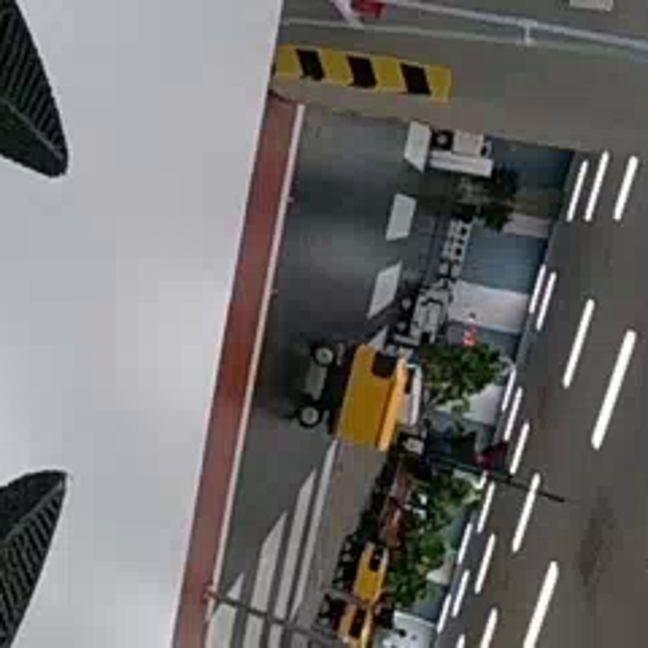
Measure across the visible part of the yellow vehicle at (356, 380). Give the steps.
True span ≈ 72.1 cm
Edge pixels: (342, 438), (365, 346)
Span in the image = √((365 − 342)² + (438 − 346)²) = 95 px
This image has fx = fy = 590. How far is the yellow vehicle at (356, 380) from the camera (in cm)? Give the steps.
Depth = focal length × true span ÷ span in the image = 590 × 72.1 ÷ 95 = 447.8 cm
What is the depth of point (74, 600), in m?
0.444
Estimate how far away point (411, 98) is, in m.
2.139
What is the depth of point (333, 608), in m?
8.304
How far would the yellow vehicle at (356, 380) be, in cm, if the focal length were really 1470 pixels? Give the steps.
Depth = focal length × true span ÷ span in the image = 1470 × 72.1 ÷ 95 = 1115.7 cm
